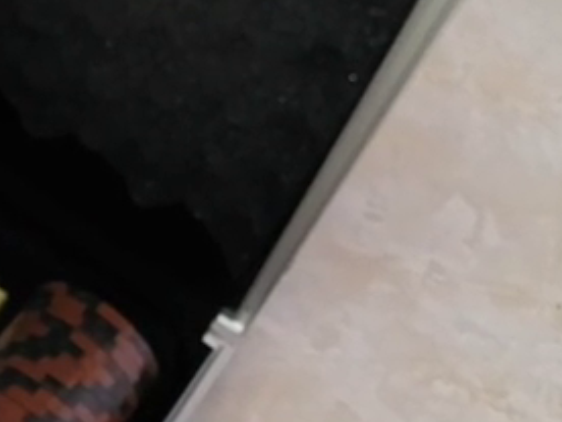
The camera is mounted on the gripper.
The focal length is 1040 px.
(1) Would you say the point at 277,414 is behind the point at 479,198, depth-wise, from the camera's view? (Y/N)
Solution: N
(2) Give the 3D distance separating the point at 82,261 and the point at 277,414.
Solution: approximately 7.8 centimeters
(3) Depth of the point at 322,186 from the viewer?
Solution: approximately 17.8 centimeters
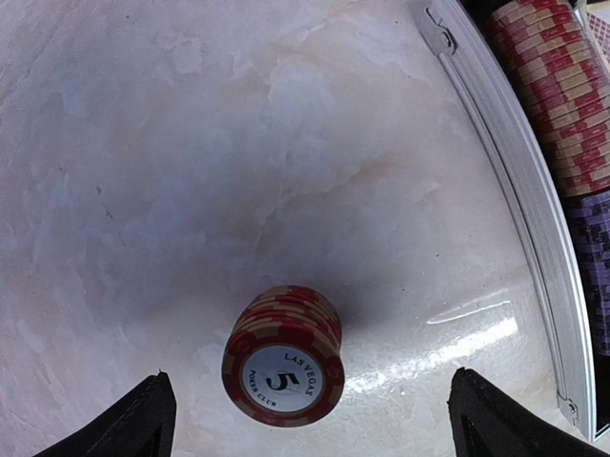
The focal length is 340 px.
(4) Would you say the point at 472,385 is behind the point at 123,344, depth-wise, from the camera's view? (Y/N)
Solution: N
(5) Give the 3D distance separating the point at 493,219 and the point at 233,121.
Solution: approximately 11.1 centimeters
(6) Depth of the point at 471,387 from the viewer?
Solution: approximately 7.9 centimeters
